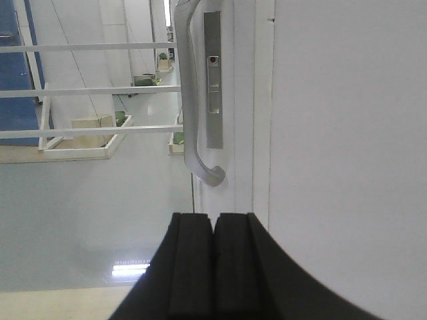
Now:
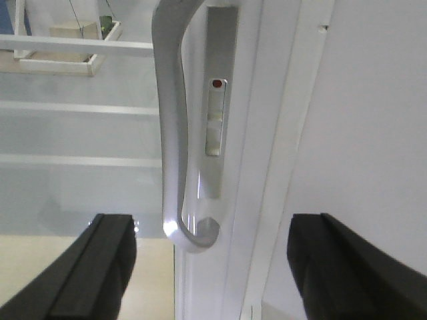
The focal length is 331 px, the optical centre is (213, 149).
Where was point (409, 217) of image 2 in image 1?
[366, 159]
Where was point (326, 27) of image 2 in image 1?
[273, 19]
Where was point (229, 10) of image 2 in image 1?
[215, 13]
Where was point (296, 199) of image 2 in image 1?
[279, 149]
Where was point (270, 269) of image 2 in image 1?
[270, 218]
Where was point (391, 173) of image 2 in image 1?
[341, 121]
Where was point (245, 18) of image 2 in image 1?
[225, 17]
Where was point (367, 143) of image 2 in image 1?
[318, 98]
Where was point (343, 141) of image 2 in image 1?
[302, 98]
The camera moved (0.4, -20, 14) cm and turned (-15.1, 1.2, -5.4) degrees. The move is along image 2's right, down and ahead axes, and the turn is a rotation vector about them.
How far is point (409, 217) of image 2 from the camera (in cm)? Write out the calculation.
Match in image 1: (366, 159)
Lens distortion: small
Corrected for the turn = (366, 159) rotated by (15.1, -1.2, 5.4) degrees = (363, 85)
Disparity in y = 85 - 217 = -132 px
Pixels from centre = 85 - 149 = -64 px
Depth = (focal length * move down - pixels from centre * move ahead) / disparity = (331 * (-20) - (-64) * 14) / (-132) = (-6620 - (-896)) / (-132) = -5724 / (-132) = 43.4 cm
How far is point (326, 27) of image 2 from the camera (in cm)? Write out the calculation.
Match in image 1: (273, 19)
Lens distortion: small
Corrected for the turn = (273, 19) rotated by (15.1, -1.2, 5.4) degrees = (293, -88)
Disparity in y = -88 - 27 = -115 px
Pixels from centre = -88 - 149 = -237 px
Depth = (focal length * move down - pixels from centre * move ahead) / disparity = (331 * (-20) - (-237) * 14) / (-115) = (-6620 - (-3318)) / (-115) = -3302 / (-115) = 28.7 cm
